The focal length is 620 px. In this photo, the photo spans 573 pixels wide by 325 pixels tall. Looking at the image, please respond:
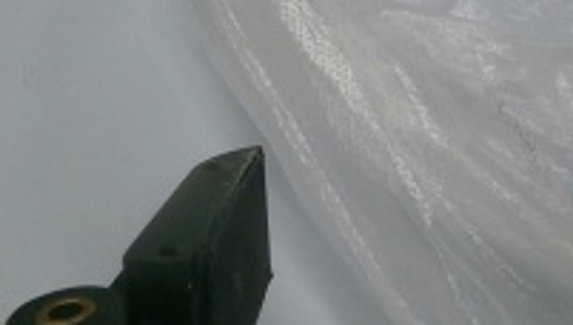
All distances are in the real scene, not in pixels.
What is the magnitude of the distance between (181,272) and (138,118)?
0.477ft

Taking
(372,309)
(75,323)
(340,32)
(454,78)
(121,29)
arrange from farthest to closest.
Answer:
(121,29) > (340,32) > (454,78) > (372,309) > (75,323)

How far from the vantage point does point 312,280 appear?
0.531ft

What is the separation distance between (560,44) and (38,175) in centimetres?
16.6

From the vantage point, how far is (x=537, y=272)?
0.142 metres

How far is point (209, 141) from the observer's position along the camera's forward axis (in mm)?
195

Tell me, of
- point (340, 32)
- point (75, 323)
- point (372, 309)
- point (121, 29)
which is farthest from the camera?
point (121, 29)

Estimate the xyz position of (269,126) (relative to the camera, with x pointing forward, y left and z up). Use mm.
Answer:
(189, 4, 11)

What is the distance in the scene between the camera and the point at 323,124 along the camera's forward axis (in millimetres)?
183

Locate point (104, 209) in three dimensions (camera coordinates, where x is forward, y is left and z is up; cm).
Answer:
(19.7, 5.3, -1.4)

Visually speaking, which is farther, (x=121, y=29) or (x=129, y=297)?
(x=121, y=29)

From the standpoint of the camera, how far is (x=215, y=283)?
76 mm

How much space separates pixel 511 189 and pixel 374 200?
0.120ft

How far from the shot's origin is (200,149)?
19.4cm

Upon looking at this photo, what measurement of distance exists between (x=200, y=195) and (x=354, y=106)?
0.101 m

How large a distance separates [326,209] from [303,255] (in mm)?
14

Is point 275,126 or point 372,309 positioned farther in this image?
point 275,126

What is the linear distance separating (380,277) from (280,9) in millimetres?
101

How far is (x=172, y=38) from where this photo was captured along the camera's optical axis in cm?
22.2

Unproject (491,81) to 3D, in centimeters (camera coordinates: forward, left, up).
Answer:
(16.9, -5.8, 2.3)

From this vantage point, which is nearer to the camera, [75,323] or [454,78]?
[75,323]

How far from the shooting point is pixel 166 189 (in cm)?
19.2

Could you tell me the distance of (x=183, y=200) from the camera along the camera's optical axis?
0.287 ft
